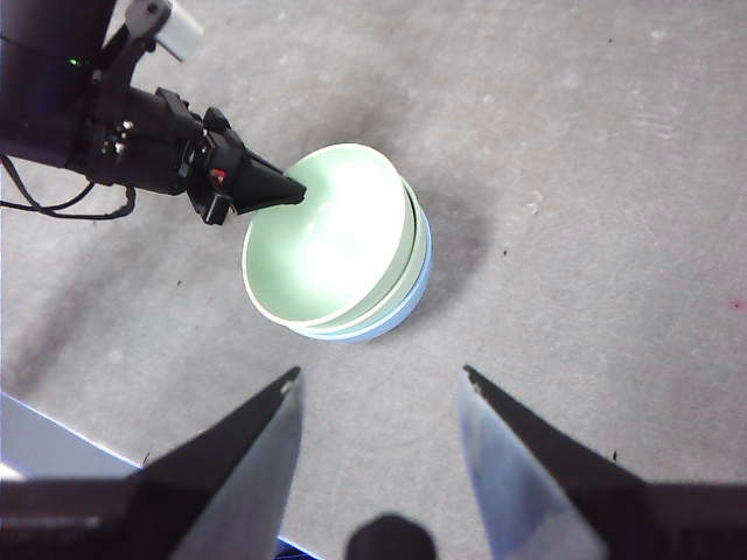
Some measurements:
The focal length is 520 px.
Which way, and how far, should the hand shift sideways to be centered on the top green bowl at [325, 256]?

Left 4.6 centimeters.

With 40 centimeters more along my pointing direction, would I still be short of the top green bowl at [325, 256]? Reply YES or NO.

NO.

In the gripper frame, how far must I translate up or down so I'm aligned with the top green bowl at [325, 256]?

Down 6.2 centimeters.

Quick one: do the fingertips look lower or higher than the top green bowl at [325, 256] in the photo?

Lower.

